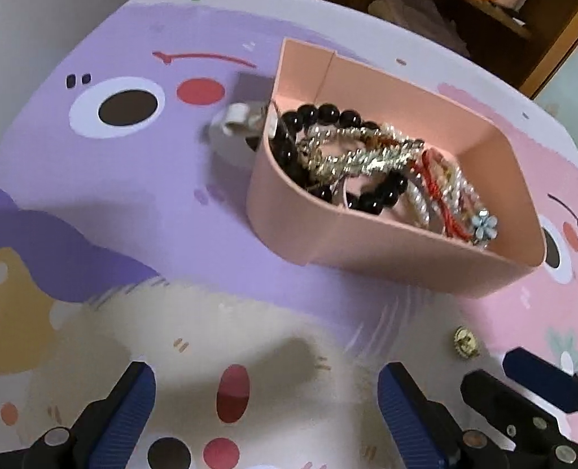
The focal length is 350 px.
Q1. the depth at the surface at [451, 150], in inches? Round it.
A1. About 10 inches

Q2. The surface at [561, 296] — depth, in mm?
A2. About 222 millimeters

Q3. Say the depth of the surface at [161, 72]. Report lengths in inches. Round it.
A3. About 9 inches

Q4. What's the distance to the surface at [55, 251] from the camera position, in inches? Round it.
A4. About 6 inches

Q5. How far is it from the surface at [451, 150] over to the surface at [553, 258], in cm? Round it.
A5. About 13 centimeters

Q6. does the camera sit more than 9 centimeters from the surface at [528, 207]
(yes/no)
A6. Yes

